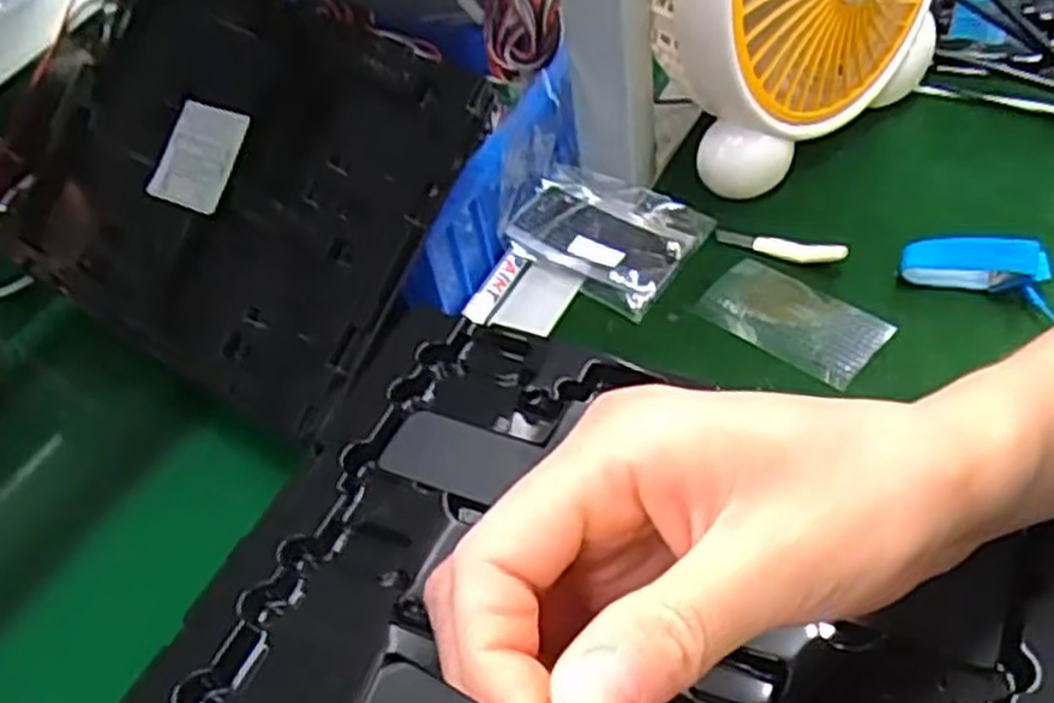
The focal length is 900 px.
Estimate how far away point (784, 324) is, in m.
0.55
